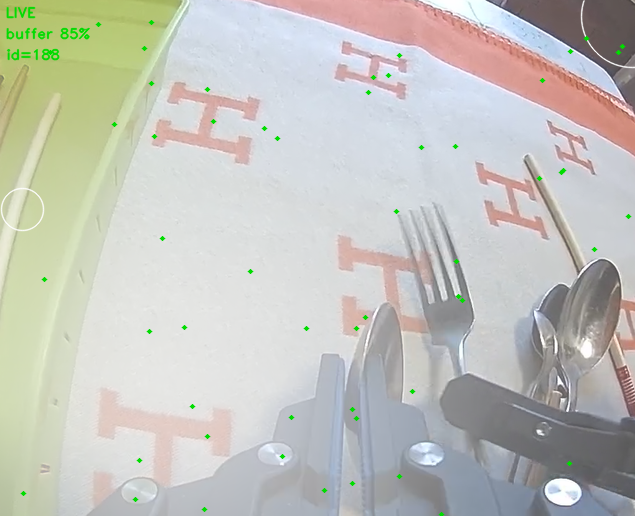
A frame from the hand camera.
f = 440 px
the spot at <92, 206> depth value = 117 mm.
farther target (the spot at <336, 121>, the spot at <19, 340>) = The spot at <336, 121>.
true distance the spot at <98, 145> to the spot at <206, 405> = 118 mm.
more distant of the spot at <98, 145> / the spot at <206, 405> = The spot at <98, 145>.
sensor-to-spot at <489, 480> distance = 69 mm.
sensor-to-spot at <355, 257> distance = 188 mm.
